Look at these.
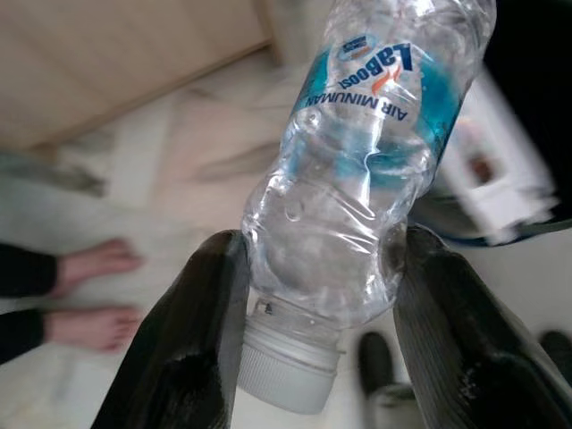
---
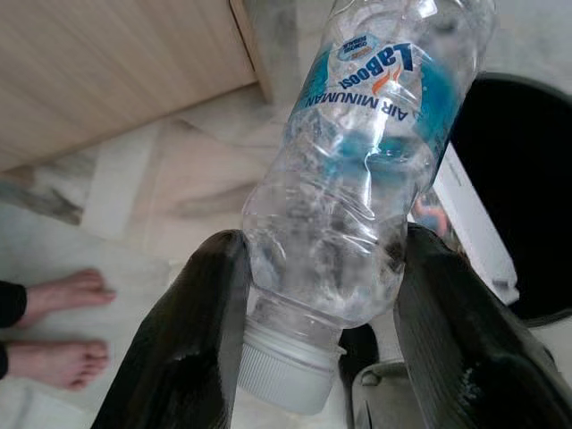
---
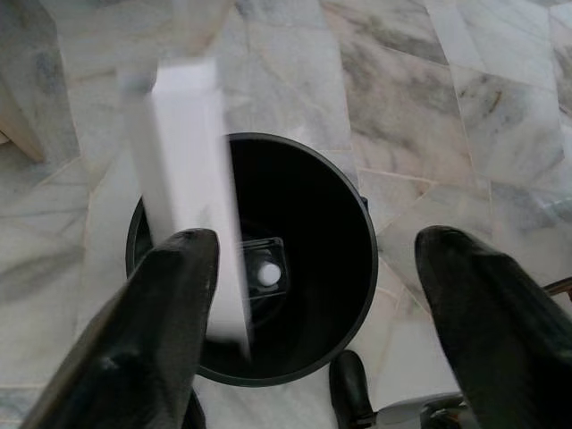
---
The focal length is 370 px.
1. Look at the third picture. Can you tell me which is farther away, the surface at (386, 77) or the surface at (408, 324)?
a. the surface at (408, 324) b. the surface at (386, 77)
b. the surface at (386, 77)
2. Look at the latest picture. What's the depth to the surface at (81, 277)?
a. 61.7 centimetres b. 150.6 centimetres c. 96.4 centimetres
a. 61.7 centimetres
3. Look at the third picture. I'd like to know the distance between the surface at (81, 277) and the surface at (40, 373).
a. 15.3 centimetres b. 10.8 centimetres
a. 15.3 centimetres
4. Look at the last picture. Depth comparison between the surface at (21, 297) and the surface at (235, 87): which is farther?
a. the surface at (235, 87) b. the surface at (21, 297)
a. the surface at (235, 87)
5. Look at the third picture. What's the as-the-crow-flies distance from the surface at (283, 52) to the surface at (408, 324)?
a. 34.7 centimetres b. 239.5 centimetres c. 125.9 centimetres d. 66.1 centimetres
d. 66.1 centimetres
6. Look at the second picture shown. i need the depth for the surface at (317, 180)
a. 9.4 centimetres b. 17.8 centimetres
a. 9.4 centimetres
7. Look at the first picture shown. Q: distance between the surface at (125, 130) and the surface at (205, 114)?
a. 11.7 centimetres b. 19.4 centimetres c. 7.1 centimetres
b. 19.4 centimetres
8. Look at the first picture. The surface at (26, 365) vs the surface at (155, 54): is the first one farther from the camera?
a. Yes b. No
a. Yes
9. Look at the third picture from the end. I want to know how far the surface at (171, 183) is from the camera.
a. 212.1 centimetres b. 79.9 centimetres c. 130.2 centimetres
b. 79.9 centimetres
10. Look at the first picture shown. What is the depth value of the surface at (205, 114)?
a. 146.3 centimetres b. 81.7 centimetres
b. 81.7 centimetres
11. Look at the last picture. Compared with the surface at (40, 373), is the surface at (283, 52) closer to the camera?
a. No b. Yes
a. No
